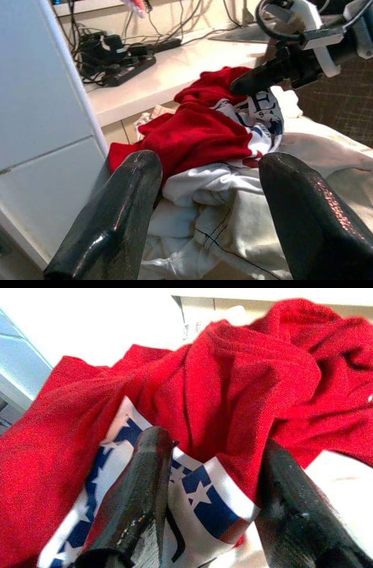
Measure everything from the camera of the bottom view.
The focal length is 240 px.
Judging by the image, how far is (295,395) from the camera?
3.60 inches

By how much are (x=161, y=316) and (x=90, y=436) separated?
292mm

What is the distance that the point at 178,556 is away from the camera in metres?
0.09

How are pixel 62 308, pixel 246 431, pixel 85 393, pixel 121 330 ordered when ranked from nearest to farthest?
pixel 246 431 < pixel 85 393 < pixel 62 308 < pixel 121 330

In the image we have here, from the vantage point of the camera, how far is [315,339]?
4.19 inches

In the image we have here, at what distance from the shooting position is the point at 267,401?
3.15 inches

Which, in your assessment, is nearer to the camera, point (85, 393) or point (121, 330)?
point (85, 393)

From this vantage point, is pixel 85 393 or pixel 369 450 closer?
pixel 369 450

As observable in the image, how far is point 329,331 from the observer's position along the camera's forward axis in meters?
0.10

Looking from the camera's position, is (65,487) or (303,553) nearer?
(303,553)

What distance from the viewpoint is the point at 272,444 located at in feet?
0.25

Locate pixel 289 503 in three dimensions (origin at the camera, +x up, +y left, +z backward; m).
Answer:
(-0.020, -0.027, -0.061)

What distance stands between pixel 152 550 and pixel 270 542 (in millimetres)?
35

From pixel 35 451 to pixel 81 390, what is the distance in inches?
2.50

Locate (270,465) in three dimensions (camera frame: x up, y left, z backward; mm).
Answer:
(-12, -25, -69)

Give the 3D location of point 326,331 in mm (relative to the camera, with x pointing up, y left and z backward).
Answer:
(42, -63, -106)

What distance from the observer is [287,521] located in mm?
60

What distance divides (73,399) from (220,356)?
11.2 cm

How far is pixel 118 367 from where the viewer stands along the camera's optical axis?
23.5cm

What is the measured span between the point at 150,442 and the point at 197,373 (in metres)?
0.06

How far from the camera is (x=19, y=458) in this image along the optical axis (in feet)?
0.46

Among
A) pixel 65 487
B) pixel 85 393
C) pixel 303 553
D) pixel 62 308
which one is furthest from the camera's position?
pixel 62 308

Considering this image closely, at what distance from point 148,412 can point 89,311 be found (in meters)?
0.18
